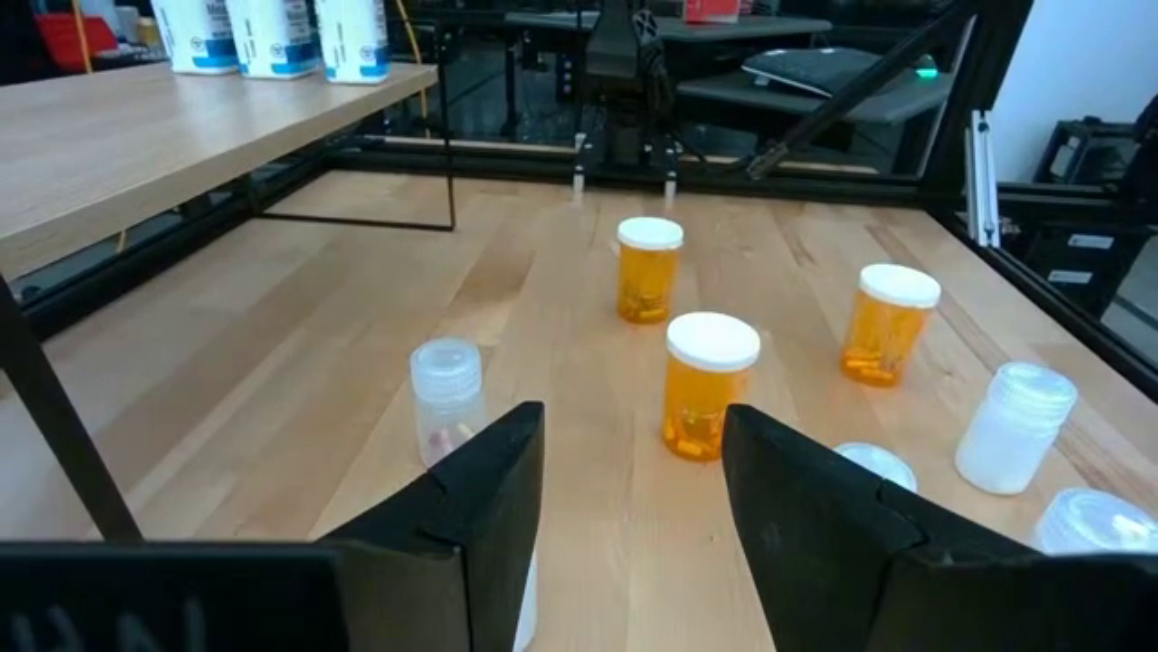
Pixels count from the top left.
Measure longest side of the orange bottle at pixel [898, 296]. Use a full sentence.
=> In the real world, the longest dimension of the orange bottle at pixel [898, 296] is about 7.4 centimetres.
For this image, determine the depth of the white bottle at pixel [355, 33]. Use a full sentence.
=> The distance between the lens and the white bottle at pixel [355, 33] is 39.1 centimetres.
